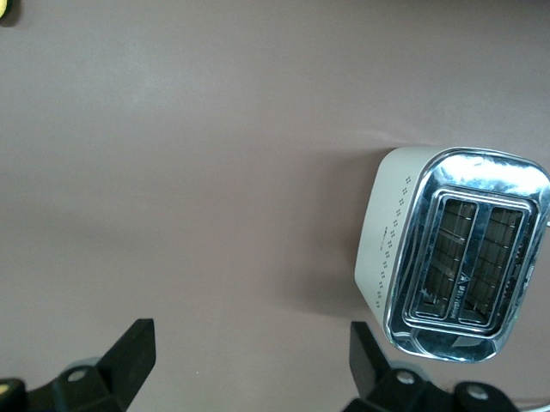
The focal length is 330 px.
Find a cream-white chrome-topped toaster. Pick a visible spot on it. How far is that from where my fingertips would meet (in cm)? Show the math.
Where the fingertips would meet: pixel (255, 328), depth ≈ 16.4 cm
Cream-white chrome-topped toaster: pixel (457, 216), depth ≈ 38.1 cm
Ahead = object depth − fingertip depth = 38.1 − 16.4 = 21.7 cm
Right of the fingertips ≈ 21.9 cm
Down from the fingertips ≈ -4.9 cm
Straight-line distance = √(ahead² + right² + down²) = √(21.7² + 21.9² + (-4.9)²) = 31.2 cm
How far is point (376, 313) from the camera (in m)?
0.417
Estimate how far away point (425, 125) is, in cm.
51.5
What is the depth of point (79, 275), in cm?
55.5
